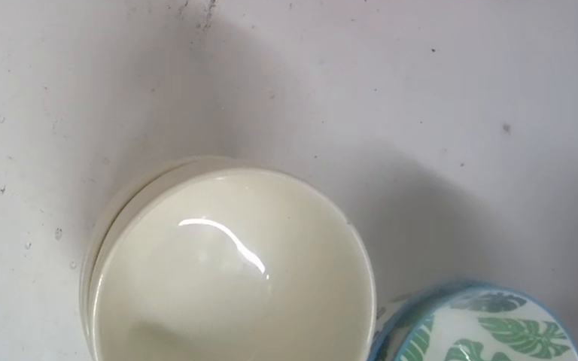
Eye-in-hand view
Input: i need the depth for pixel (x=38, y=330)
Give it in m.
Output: Roughly 0.249 m.
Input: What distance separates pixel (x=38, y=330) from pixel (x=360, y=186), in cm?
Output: Roughly 20.6 cm.
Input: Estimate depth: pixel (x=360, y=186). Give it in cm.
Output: Roughly 34.6 cm.
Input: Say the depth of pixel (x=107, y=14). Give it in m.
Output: Roughly 0.261 m.
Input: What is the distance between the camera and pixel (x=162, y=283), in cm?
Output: Roughly 25.2 cm.
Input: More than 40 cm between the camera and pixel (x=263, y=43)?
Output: Nope.
